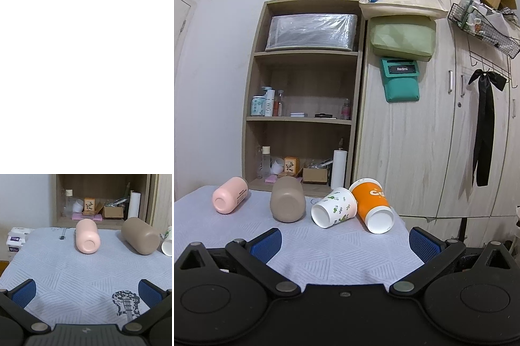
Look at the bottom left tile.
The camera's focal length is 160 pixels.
1. Width of the pink cup @ (87,236) please.
58 millimetres.
2. Report the point-to-point distance between the pink cup @ (87,236) and the taupe cup @ (140,239).
131 millimetres.
